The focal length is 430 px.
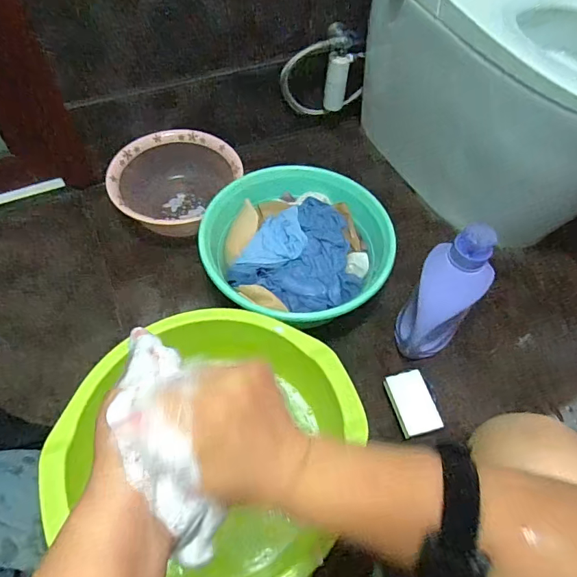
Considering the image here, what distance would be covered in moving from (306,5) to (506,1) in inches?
16.22

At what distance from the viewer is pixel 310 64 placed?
1071 millimetres

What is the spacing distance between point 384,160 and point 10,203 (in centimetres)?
95.1

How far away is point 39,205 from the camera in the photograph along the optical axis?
105.4 cm

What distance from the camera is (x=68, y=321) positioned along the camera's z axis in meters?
0.911

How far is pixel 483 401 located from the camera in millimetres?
865

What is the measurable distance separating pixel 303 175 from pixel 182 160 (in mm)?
323

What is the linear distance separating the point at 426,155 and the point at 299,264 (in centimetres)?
44.4

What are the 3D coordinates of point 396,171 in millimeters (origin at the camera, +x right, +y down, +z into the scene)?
(290, -314, 1165)

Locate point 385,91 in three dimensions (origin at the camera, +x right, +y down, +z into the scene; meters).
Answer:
(0.240, -0.488, 1.074)

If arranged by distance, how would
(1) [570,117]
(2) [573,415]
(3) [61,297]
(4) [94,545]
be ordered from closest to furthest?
(4) [94,545] → (1) [570,117] → (2) [573,415] → (3) [61,297]

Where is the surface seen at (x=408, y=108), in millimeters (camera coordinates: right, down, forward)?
(288, -431, 1038)

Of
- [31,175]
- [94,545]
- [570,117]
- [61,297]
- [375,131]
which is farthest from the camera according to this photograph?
[375,131]

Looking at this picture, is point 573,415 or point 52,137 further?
point 52,137

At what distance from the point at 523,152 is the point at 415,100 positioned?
0.276 m

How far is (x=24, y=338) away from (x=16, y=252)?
23.3cm

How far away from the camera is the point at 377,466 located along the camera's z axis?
26.2 cm

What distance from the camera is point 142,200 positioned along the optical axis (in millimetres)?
1056

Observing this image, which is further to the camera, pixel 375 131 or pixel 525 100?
pixel 375 131

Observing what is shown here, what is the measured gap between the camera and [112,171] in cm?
99.6

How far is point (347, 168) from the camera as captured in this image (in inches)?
48.47

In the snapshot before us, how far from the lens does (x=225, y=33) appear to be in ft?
3.203

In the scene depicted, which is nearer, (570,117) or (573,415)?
(570,117)
